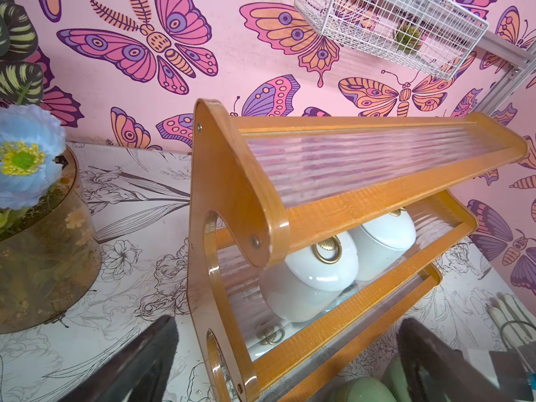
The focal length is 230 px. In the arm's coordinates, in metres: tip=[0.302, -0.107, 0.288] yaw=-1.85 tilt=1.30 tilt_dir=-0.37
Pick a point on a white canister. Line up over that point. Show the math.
White canister: pixel (300, 284)
Spot straight below the gripper: (242, 385)
Gap right in the picture ≈ 0.027 m
Gap up in the picture ≈ 0.051 m
Picture right, in the arm's axes = (cos(yaw), sin(yaw)) = (cos(-1.85), sin(-1.85)) = (-0.276, -0.961)
Picture up, in the arm's axes = (-sin(yaw), cos(yaw)) = (0.961, -0.276)
Move = gap right · picture right + gap up · picture up = 0.027 · (-0.276, -0.961) + 0.051 · (0.961, -0.276) = (0.042, -0.040) m
Goal = tip + move = (0.302, -0.107) + (0.042, -0.040) = (0.344, -0.147) m
Length of the move = √(0.042² + (-0.040)²) = 0.058 m
Lined up before the move (within 0.02 m)? 0.058 ≥ 0.02, so no
